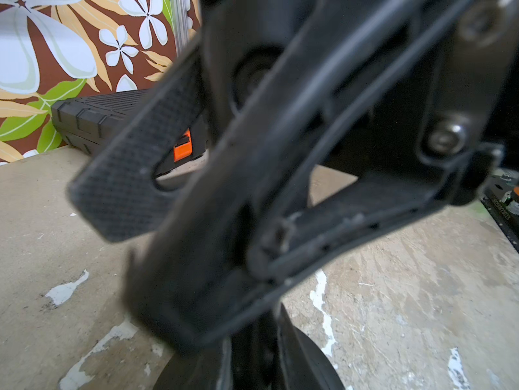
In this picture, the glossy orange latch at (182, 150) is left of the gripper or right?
left
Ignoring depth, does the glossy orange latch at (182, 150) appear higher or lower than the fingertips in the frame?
higher
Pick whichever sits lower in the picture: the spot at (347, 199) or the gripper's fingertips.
the gripper's fingertips
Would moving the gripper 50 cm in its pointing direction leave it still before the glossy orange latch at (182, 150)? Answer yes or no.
no
